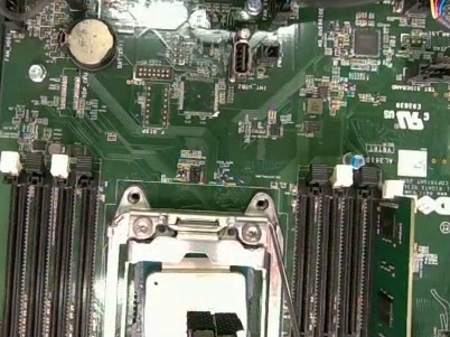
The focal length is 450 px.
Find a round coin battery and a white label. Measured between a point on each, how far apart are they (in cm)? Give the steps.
Round coin battery: at (91, 45), depth ≈ 19.1 cm
White label: at (412, 164), depth ≈ 19.6 cm
Offset across the image ≈ 15.0 cm
Depth offset = 19.6 − 19.1 = 0.5 cm
Distance = √(offset across the image² + depth offset²) = √(15.0² + 0.5²) = 15.0 cm
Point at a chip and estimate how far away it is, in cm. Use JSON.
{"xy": [196, 298], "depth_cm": 18.4}
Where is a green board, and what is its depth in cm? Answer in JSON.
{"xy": [189, 92], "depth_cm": 19.7}
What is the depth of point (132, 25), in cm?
19.8
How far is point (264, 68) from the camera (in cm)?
19.8
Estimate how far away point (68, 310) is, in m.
0.190
